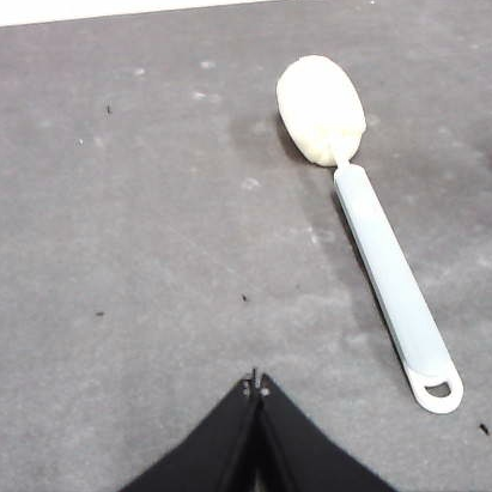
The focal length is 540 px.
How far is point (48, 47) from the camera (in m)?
0.572
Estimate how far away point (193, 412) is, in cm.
22.6
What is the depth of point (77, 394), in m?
0.236
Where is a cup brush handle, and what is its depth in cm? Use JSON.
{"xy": [429, 366], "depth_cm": 22.6}
